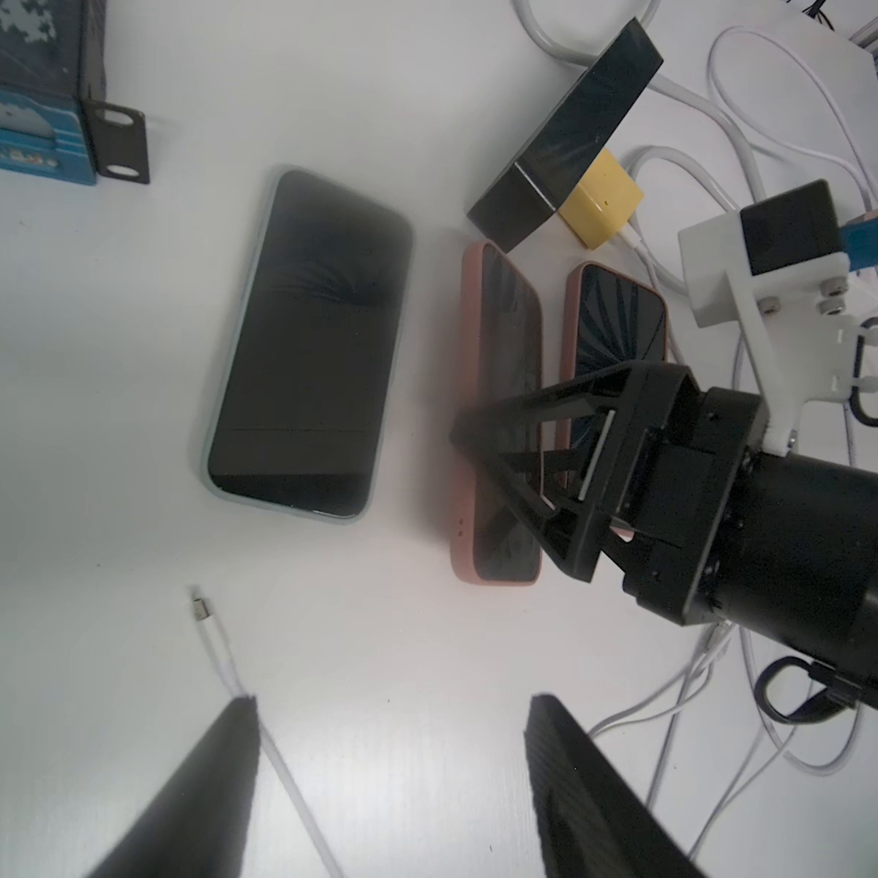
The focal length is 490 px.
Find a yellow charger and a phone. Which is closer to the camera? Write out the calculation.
Yellow charger: at (601, 199), depth: about 28.5 cm
Phone: at (306, 342), depth: about 21.8 cm
Compare the depths: 21.8 < 28.5
Closer to the camera: phone
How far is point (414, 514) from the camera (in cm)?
23.6
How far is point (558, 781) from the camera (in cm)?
7.7
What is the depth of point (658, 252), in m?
0.339
